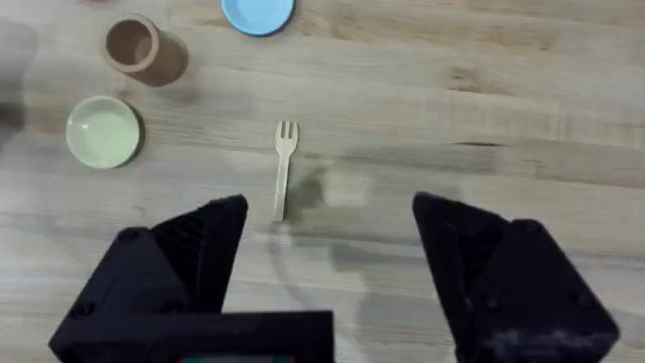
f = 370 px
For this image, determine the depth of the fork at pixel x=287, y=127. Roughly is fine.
It's roughly 41 cm from the lens.
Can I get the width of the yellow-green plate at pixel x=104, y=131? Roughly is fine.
It measures about 8 cm.
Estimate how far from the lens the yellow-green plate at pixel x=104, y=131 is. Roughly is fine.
About 41 cm from the camera.
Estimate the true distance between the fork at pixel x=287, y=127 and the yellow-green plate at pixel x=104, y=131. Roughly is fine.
About 20 cm.
